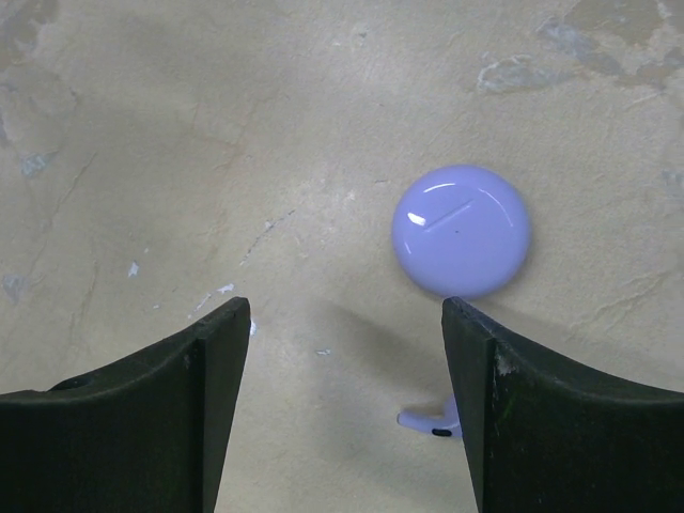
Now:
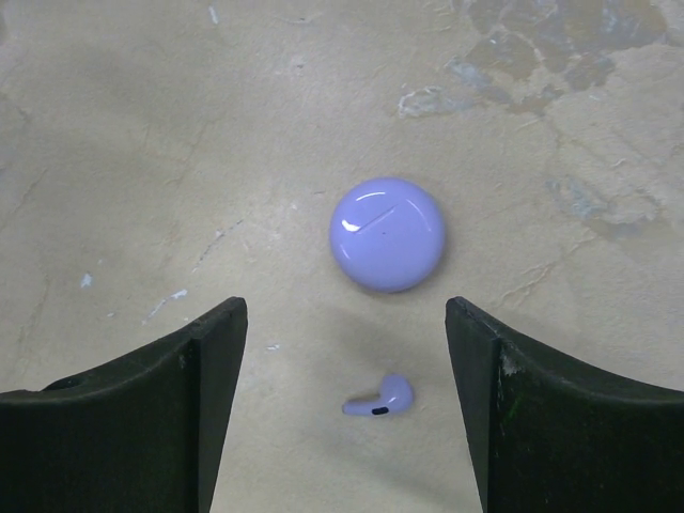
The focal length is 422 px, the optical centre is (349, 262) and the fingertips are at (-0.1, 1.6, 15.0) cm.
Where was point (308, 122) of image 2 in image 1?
[370, 100]
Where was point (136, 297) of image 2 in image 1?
[181, 290]
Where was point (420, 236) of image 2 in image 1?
[499, 236]
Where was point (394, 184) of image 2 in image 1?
[470, 173]
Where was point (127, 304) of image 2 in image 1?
[173, 296]
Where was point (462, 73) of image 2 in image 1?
[559, 37]
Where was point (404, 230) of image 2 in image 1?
[480, 228]
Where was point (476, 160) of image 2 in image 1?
[571, 145]
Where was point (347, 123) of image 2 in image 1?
[416, 101]
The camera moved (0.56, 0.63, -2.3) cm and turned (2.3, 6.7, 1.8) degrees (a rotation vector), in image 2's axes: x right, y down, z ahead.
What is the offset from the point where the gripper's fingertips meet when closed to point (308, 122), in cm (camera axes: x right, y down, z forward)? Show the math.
Match in image 1: (370, 100)
Lens distortion: small
Corrected for the turn = (370, 100) rotated by (-2.3, -6.7, -1.8) degrees = (316, 119)
Disparity in x = 316 - 308 = 8 px, too small to triangulate
Depth by eye ≈ 20.0 cm
Right of the camera = (x - centre x) × depth / focal length = (308 - 349) × 20.0 / 422 = -1.9 cm
Down from the camera = (y - centre y) × depth / focal length = (122 - 262) × 20.0 / 422 = -6.6 cm
Offset = (right, down, depth) - fingertips = (-1.9, -6.6, 20.0) - (-0.1, 1.6, 15.0) = (-1.8, -8.2, 5.0) cm
Between the fingers? no
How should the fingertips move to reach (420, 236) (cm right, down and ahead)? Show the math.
Match in image 1: (499, 236)
Lens distortion: small
Corrected for the turn = (499, 236) rotated by (-2.3, -6.7, -1.8) degrees = (445, 250)
Disparity in x = 445 - 420 = 25 px
Pixels from centre = 445 - 349 = 96 px
Depth = (focal length × move right - pixels from centre × move ahead) / disparity = (422 × 0.56 - 96 × (-2.3)) / 25 = (236.32 - (-220.8)) / 25 = 457.12 / 25 = 18.3 cm
Right of the camera = (x - centre x) × depth / focal length = (420 - 349) × 18.3 / 422 = 3.1 cm
Down from the camera = (y - centre y) × depth / focal length = (236 - 262) × 18.3 / 422 = -1.1 cm
Offset = (right, down, depth) - fingertips = (3.1, -1.1, 18.3) - (-0.1, 1.6, 15.0) = (3.2, -2.7, 3.3) cm
Between the fingers? no
